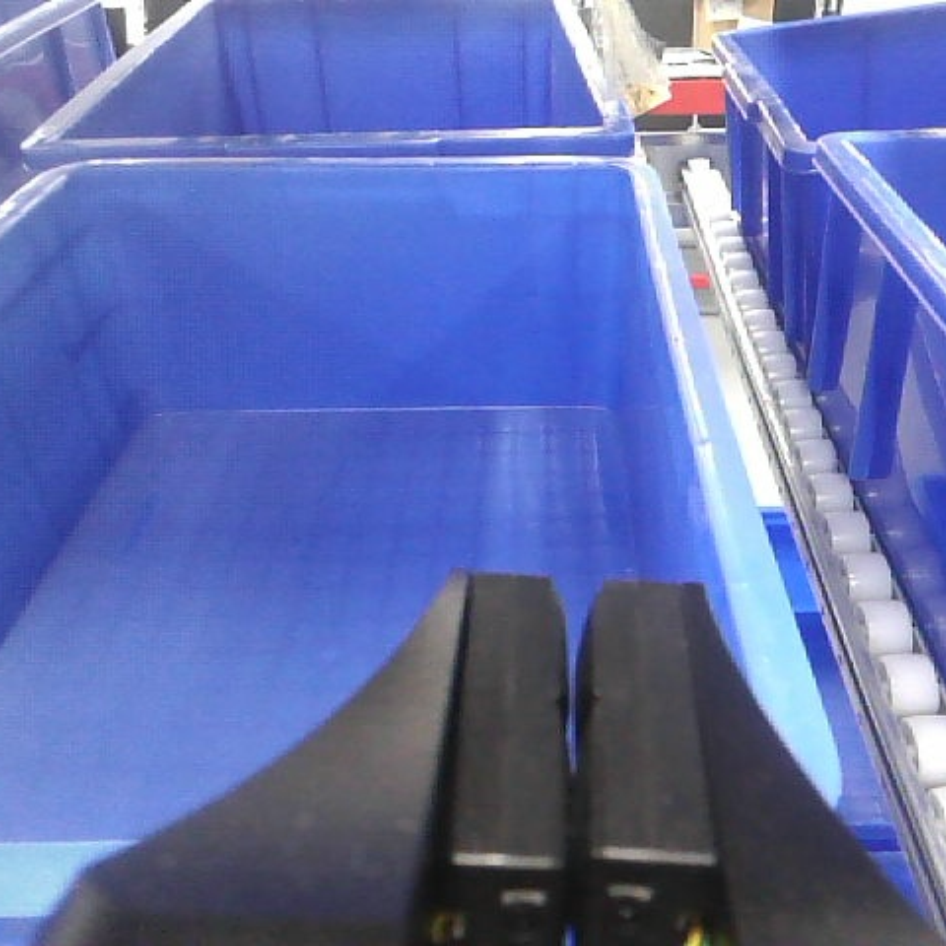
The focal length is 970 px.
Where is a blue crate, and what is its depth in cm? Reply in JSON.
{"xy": [245, 77], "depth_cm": 99.6}
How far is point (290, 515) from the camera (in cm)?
53.0
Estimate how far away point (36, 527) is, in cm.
48.4
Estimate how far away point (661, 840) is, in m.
0.077
